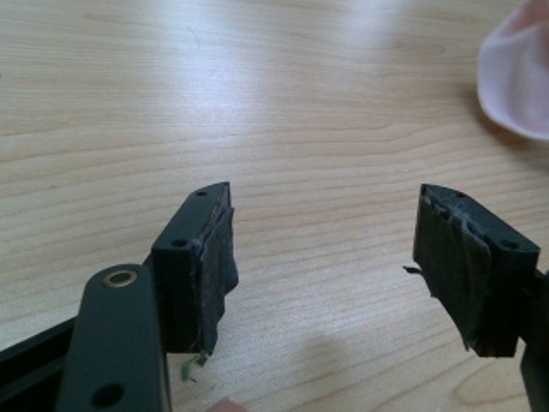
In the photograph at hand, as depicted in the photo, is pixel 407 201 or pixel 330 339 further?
pixel 407 201

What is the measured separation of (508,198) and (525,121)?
6.8 centimetres

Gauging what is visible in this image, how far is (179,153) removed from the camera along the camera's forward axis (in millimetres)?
156

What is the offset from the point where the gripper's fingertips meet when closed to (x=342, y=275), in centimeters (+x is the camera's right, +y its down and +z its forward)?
(1.1, 2.3, 2.5)

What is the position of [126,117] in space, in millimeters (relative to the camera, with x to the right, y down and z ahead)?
(-64, -38, 162)

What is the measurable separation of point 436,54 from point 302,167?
0.193 meters

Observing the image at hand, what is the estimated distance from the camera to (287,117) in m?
0.188

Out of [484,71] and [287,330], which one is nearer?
[287,330]

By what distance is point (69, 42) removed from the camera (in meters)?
0.186

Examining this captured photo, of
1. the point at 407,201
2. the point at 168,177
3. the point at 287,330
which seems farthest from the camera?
the point at 407,201

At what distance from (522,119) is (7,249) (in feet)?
0.875

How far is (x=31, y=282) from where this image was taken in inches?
4.34

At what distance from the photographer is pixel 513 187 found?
0.643ft

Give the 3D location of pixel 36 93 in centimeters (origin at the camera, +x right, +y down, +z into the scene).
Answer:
(-9.9, -4.7, 15.9)

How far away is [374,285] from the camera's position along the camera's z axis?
13.6cm

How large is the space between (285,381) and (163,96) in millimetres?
134

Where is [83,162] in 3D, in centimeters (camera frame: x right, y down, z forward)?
(-7.1, -1.6, 14.1)

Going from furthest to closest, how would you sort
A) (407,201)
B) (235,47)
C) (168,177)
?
(235,47) > (407,201) > (168,177)

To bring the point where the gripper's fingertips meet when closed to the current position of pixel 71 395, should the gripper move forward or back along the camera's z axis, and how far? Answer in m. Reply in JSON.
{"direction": "back", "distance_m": 0.066}

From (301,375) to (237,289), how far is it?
33 mm

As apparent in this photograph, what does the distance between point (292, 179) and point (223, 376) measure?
0.278 ft

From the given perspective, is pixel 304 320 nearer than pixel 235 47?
Yes

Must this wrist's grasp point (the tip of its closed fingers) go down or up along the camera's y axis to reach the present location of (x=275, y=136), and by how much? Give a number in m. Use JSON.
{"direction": "up", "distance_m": 0.035}

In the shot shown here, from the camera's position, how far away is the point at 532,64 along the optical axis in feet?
0.707

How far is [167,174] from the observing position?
0.483ft

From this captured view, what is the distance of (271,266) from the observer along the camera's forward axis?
13.1 centimetres

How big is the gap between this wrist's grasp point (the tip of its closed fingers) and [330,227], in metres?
0.039
